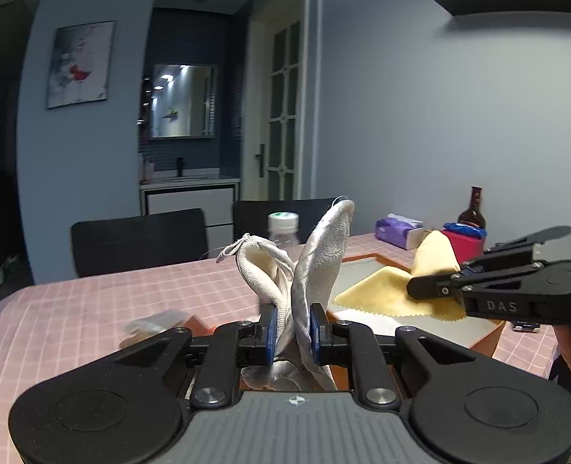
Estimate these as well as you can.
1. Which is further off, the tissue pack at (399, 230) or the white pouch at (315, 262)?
It would be the tissue pack.
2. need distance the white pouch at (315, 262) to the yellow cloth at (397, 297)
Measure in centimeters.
Straight line: 12.9 cm.
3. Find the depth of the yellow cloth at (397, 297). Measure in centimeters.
23.7 cm, roughly.
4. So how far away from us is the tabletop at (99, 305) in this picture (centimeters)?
Somewhere near 53.1 cm.
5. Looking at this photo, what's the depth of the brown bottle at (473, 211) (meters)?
About 0.772 m from the camera.
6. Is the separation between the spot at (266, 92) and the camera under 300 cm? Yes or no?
Yes
